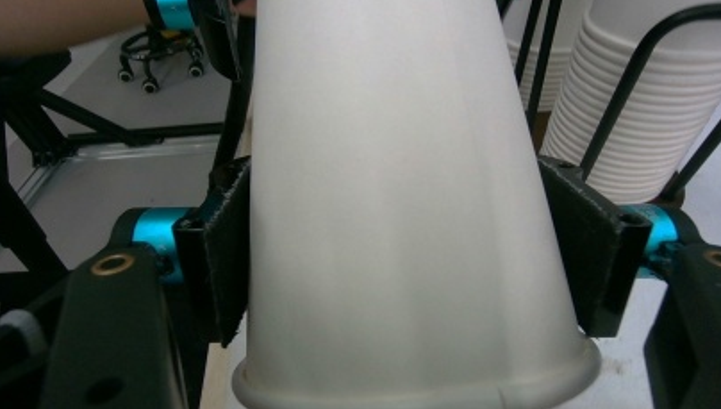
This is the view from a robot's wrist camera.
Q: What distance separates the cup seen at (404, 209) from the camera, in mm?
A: roughly 68 millimetres
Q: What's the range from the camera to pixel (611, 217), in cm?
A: roughly 7.3 centimetres
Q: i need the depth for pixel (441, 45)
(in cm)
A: roughly 7.4 centimetres
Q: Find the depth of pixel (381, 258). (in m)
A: roughly 0.068 metres
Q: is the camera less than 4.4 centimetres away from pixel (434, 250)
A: no
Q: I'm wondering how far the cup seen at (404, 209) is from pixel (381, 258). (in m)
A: roughly 0.009 metres
